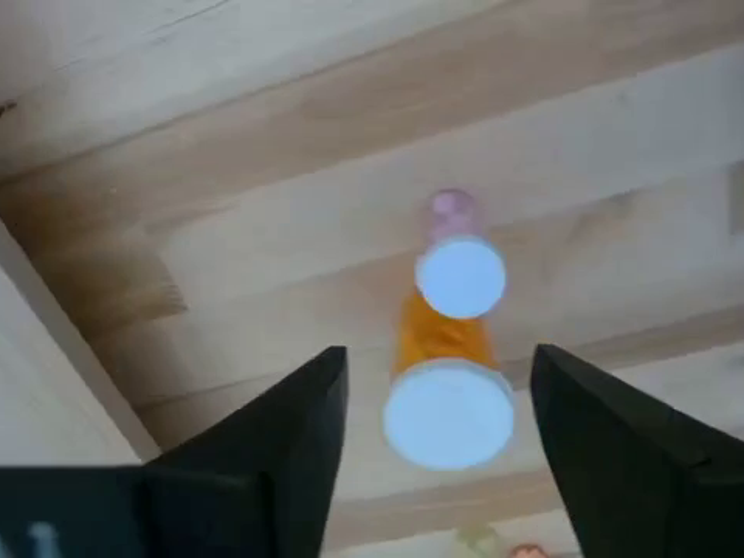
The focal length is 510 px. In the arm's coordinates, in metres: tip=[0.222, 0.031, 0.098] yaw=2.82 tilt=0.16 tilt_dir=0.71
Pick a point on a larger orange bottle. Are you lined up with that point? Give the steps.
Larger orange bottle: at (450, 406)
Going straight down, the gripper lands at: (441, 262)
Offset right in the image ≈ 0.006 m
Offset up in the image ≈ -0.049 m
Image right, in the arm's axes = (cos(yaw), sin(yaw)) = (cos(2.82), sin(2.82)) = (-0.949, 0.316)
Image up, in the arm's axes = (-sin(yaw), cos(yaw)) = (-0.316, -0.949)
Move = offset right * image right + offset up * image up = 0.006 * (-0.949, 0.316) + (-0.049) * (-0.316, -0.949) = (0.010, 0.048) m
New position = tip + move = (0.222, 0.031) + (0.010, 0.048) = (0.232, 0.079) m
Length of the move = sqrt(0.010^2 + 0.048^2) = 0.049 m
Lined up (within 0.02 m)? 0.049 >= 0.02, so no
